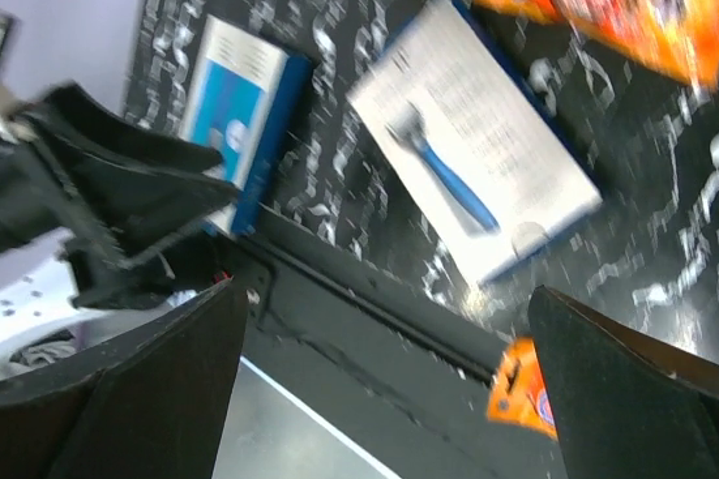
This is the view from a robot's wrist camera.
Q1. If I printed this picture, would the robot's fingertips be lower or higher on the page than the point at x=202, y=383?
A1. higher

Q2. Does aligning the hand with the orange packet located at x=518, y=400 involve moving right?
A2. yep

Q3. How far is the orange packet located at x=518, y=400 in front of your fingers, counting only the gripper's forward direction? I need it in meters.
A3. 0.07 metres

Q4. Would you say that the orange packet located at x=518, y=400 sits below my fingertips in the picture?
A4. yep

